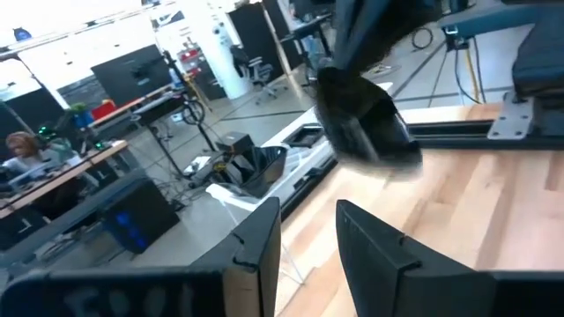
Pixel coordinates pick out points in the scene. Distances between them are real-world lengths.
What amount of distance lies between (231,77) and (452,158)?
5.295 meters

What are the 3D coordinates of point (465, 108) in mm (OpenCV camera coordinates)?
(400, -116, 625)

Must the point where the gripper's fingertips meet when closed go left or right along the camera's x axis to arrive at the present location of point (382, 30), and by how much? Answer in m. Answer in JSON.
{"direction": "right", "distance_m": 0.055}

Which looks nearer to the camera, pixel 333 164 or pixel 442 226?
pixel 442 226

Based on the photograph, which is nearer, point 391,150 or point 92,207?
point 391,150

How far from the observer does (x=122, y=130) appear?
3.658 metres

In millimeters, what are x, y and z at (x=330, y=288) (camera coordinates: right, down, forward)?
(62, 172, 384)

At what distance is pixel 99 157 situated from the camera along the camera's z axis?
8.597 ft

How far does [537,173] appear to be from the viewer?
407 millimetres

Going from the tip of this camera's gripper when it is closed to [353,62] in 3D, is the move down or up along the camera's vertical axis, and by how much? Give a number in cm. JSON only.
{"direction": "up", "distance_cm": 8.6}

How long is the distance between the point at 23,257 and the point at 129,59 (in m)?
2.056

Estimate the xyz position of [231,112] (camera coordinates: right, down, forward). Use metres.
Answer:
(-0.936, -0.857, 5.011)

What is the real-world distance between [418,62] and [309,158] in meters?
3.952

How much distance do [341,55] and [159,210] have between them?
9.141 ft

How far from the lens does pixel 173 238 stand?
2549 millimetres

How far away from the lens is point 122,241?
2.505m

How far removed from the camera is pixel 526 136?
0.450 metres

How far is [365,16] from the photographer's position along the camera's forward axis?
7.13 inches

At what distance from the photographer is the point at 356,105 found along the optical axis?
19.9cm

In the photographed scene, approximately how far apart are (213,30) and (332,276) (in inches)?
216.97

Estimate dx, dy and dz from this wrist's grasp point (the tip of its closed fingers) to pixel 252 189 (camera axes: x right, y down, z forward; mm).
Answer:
(-50, 16, 243)

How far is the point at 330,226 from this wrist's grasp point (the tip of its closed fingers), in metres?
0.396

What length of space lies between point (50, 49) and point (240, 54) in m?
2.755

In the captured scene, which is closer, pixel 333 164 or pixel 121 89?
pixel 333 164

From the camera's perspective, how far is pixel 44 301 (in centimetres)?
3.6

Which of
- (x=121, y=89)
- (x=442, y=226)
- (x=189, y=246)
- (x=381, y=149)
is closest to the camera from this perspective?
(x=381, y=149)

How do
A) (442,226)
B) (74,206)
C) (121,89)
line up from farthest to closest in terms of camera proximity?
(121,89)
(74,206)
(442,226)
